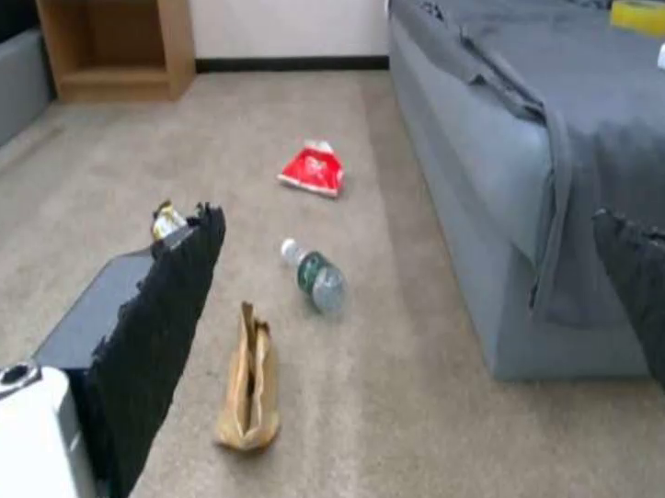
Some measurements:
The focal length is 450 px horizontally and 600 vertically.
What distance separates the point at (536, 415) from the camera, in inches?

About 23.7in.

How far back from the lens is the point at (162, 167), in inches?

Its depth is about 47.6in.

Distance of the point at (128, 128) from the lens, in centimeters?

Around 143.0cm.

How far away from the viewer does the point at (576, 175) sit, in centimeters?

It's about 44.8cm away.

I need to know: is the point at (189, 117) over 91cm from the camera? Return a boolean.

true

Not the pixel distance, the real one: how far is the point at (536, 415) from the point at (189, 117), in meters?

Close to 1.265m.

